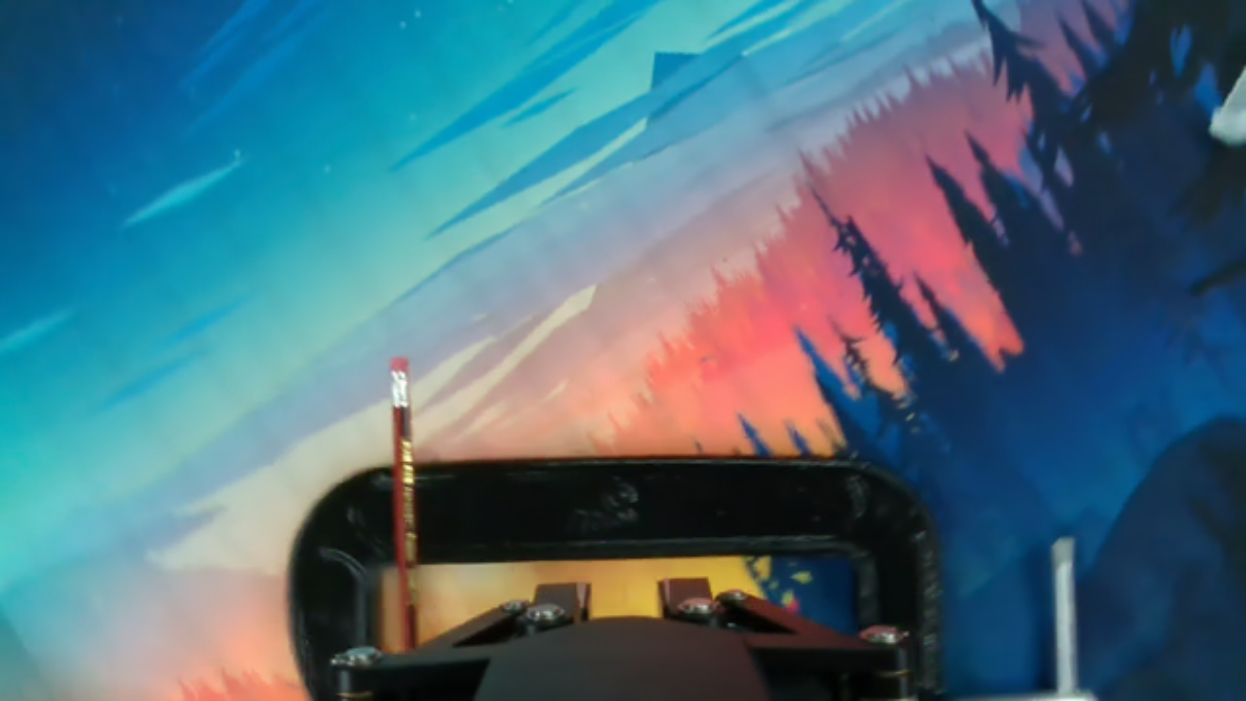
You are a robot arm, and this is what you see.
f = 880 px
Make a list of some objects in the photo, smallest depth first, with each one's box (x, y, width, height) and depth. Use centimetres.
red pencil: [391, 358, 28, 292]; 35.5 cm
black plastic frame: [288, 458, 654, 243]; 40.3 cm
white plastic part: [968, 537, 130, 164]; 41.8 cm

